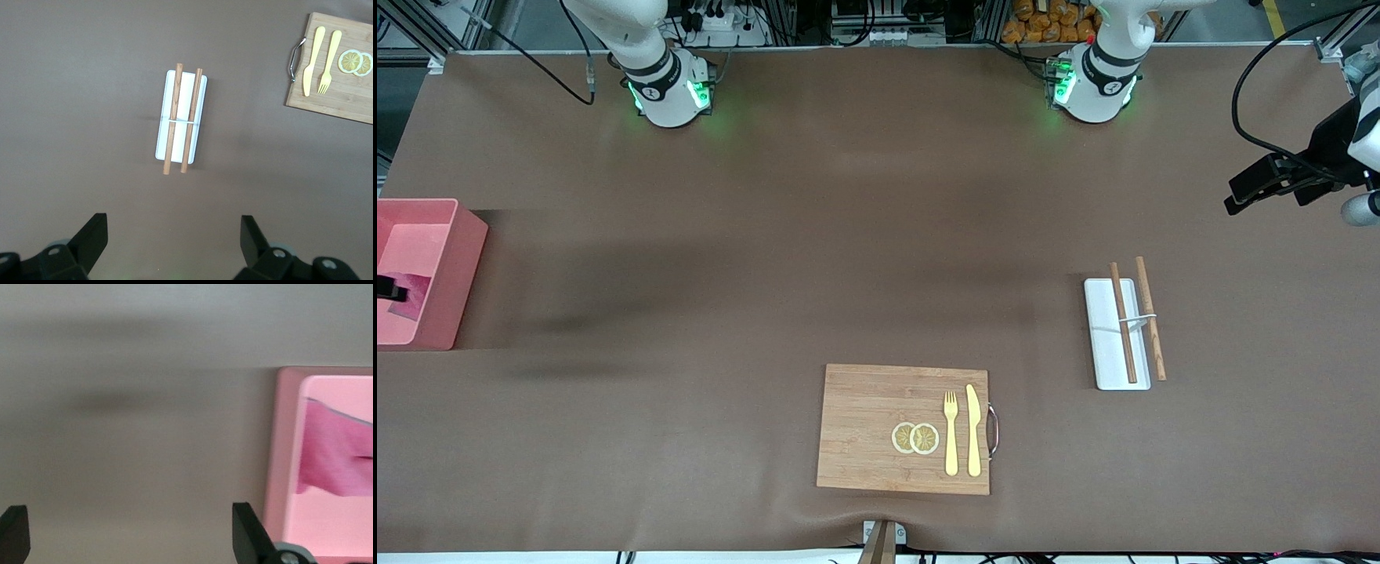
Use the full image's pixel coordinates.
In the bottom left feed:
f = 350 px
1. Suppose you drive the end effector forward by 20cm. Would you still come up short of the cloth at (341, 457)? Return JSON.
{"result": true}
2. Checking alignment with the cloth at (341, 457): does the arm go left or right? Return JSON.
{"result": "right"}
